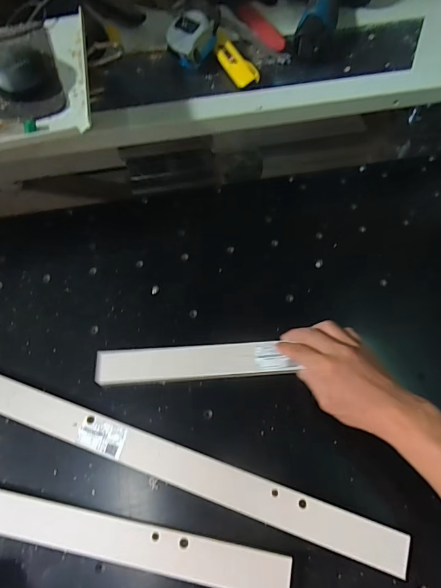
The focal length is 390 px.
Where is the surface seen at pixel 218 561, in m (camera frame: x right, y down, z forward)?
(-0.002, 0.285, 0.417)

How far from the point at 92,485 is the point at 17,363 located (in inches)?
7.56

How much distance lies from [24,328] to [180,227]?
10.73 inches

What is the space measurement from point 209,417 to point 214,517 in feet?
0.36

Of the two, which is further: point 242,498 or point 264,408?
point 264,408

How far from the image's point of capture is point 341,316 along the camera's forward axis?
0.55 meters

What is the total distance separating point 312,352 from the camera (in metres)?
0.46

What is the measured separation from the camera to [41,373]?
524 mm

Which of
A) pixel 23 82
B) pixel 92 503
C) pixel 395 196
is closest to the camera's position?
pixel 23 82

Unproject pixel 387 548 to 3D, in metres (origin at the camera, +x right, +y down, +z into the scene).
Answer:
(0.178, 0.270, 0.413)

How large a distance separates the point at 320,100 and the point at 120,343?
0.45m

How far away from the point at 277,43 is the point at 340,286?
0.38 meters

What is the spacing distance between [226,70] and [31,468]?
0.60 m

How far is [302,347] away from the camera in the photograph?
0.48 m

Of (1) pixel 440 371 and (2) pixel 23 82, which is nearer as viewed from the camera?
(2) pixel 23 82

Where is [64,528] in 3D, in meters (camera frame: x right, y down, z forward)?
(-0.172, 0.259, 0.430)

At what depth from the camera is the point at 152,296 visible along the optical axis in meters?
0.58

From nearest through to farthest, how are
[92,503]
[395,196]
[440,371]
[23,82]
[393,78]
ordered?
[23,82] < [92,503] < [440,371] < [393,78] < [395,196]

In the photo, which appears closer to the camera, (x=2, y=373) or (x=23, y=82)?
(x=23, y=82)

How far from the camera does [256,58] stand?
59.9 centimetres

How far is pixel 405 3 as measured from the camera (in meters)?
0.65

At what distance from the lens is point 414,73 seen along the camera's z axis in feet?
1.89

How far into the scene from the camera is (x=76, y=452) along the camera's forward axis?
0.48 m
